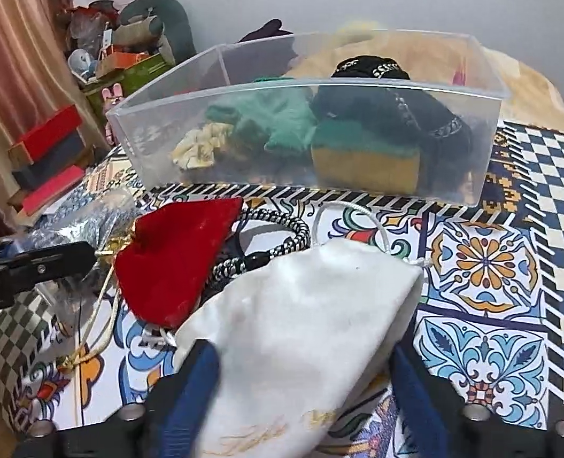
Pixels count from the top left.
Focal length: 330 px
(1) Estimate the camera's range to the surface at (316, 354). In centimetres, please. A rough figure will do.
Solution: 10
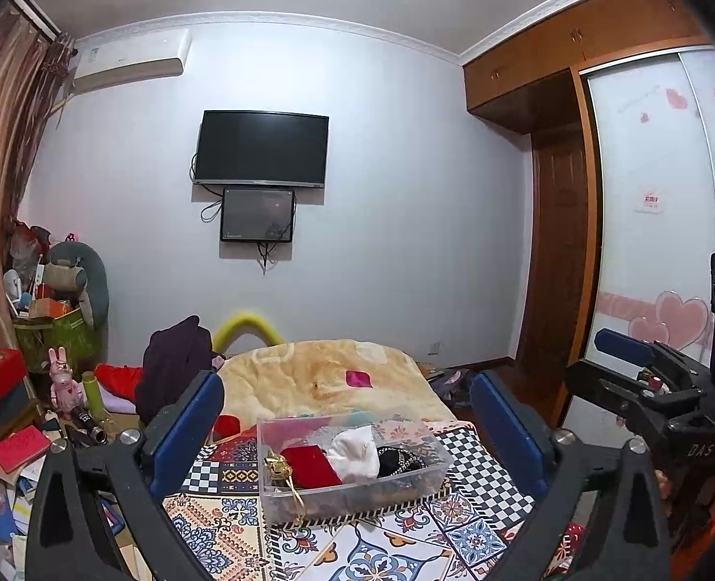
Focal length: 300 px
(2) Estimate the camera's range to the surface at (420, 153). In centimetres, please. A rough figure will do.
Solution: 182
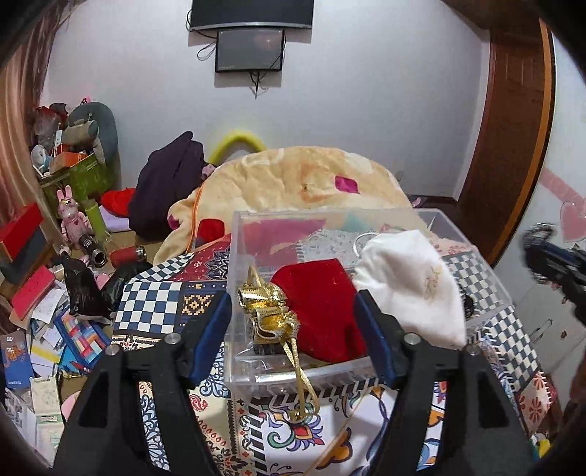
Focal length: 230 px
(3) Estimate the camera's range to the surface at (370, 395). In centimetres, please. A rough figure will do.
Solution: 15
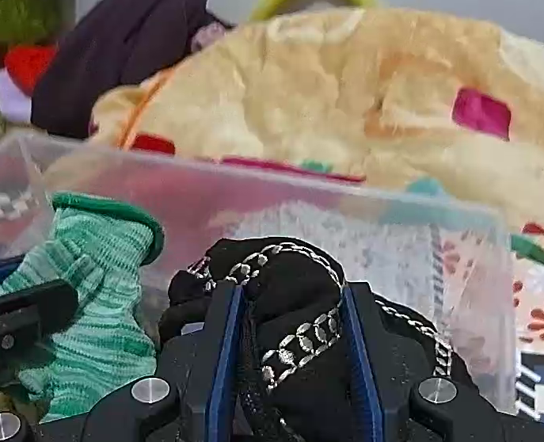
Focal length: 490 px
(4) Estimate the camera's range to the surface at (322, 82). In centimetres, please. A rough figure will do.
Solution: 67
